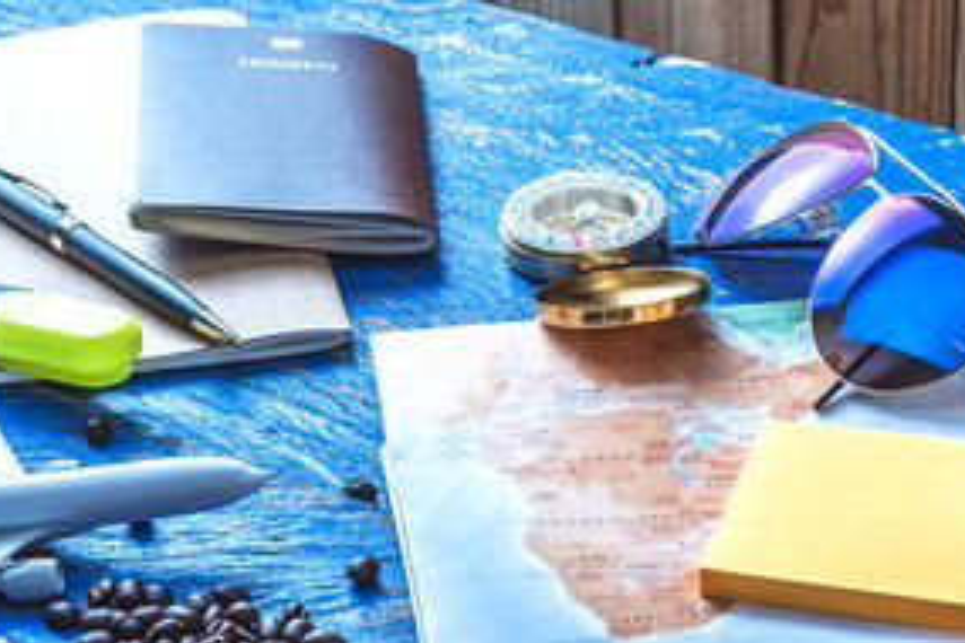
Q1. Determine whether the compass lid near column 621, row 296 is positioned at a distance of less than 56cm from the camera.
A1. nope

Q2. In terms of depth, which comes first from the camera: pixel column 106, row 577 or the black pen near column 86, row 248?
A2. Pixel column 106, row 577 is in front.

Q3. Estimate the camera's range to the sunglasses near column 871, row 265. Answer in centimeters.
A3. That's 85.9cm.

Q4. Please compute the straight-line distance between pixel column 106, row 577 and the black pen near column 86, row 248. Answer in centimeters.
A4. Somewhere around 16.3cm.

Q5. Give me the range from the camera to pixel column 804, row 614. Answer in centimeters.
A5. Pixel column 804, row 614 sits about 75.9cm away.

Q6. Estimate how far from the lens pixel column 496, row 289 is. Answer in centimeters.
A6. About 91.6cm.

